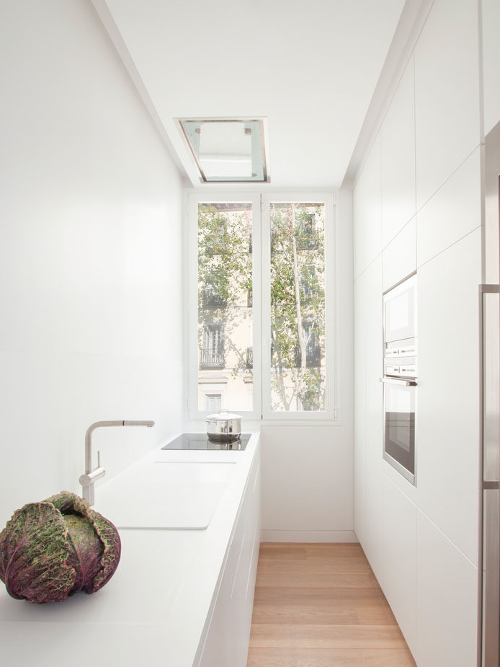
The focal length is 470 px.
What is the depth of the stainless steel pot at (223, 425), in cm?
279.1
